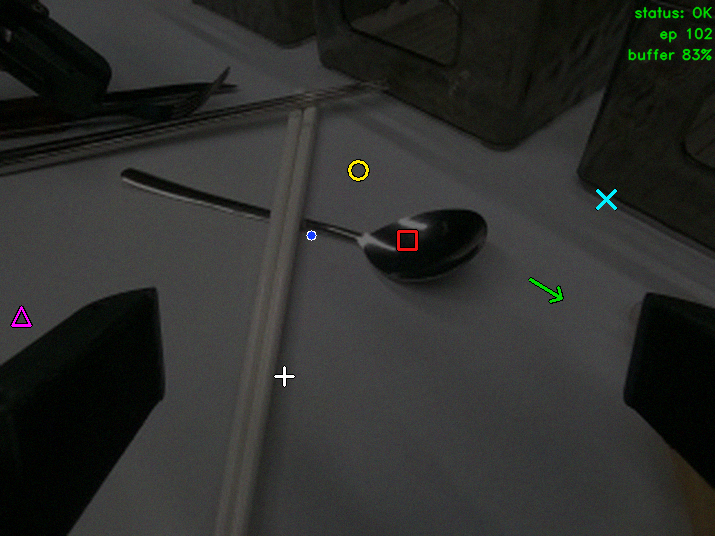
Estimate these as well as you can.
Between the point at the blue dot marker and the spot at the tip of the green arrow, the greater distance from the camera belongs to the point at the blue dot marker.
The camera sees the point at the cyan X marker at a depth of 0.21 meters.
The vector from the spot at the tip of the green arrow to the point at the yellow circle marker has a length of 0.11 meters.
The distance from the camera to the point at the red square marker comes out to 0.18 meters.
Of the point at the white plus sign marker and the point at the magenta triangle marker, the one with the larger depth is the point at the magenta triangle marker.
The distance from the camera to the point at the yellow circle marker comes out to 0.24 meters.
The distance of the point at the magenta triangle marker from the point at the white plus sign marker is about 0.12 meters.
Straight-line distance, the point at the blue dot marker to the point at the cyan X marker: 0.13 meters.
